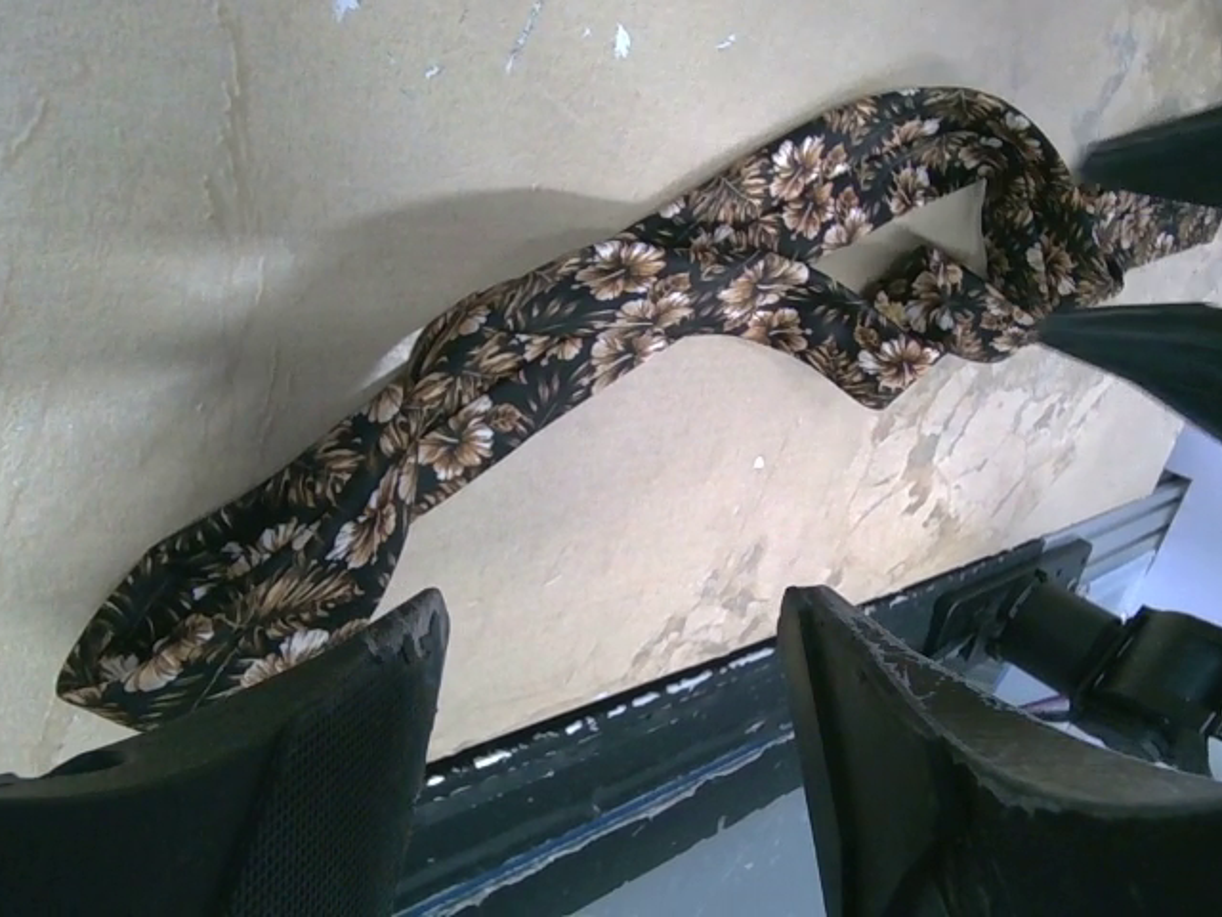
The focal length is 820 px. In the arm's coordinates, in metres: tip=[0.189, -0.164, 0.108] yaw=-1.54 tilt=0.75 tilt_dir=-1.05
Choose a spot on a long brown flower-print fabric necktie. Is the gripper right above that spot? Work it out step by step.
Long brown flower-print fabric necktie: at (258, 583)
Where the gripper would land: (412, 426)
Offset right in the picture ~ -0.046 m
Offset up in the picture ~ -0.026 m
Picture right, in the arm's axes = (cos(yaw), sin(yaw)) = (cos(-1.54), sin(-1.54)) = (0.031, -1.000)
Picture up, in the arm's axes = (-sin(yaw), cos(yaw)) = (1.000, 0.031)
Move = offset right * picture right + offset up * picture up = -0.046 * (0.031, -1.000) + (-0.026) * (1.000, 0.031) = (-0.027, 0.045) m
Target = tip + move = (0.189, -0.164) + (-0.027, 0.045) = (0.162, -0.119) m
Length of the move = sqrt((-0.027)**2 + 0.045**2) = 0.052 m
Lined up (within 0.02 m)? 0.052 >= 0.02, so no
